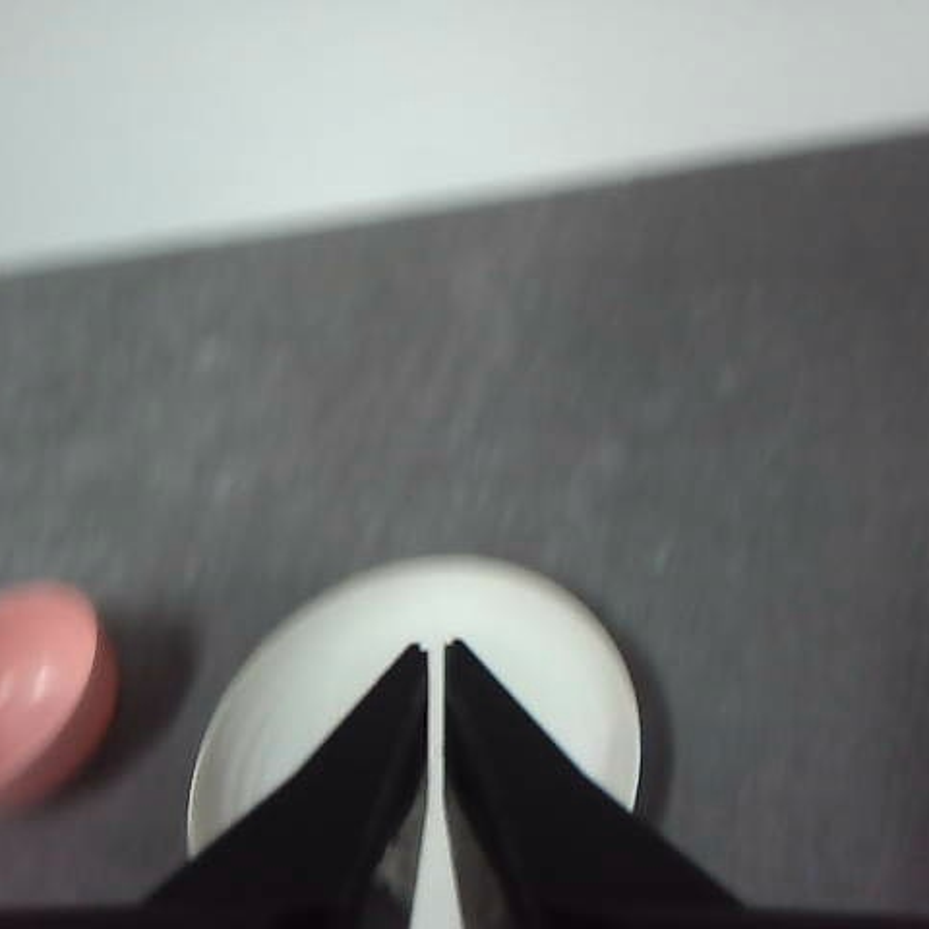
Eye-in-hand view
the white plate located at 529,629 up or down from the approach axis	down
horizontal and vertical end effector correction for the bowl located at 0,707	0.24 meters to the left, then 0.23 meters down
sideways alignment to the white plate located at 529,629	0.05 meters to the right
